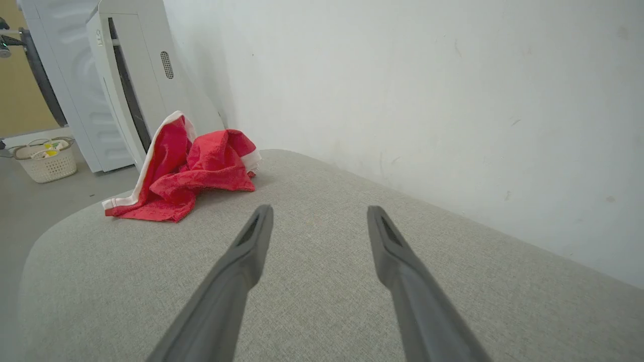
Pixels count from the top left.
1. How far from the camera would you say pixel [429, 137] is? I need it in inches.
Around 19.6 inches.
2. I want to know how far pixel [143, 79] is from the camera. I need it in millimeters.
Around 795 millimeters.
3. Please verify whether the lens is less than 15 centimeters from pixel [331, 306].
Nope.
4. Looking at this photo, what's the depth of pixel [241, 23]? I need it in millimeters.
Around 804 millimeters.
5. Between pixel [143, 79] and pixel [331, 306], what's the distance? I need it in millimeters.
Around 935 millimeters.
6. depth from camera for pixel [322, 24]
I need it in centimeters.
Around 58.3 centimeters.
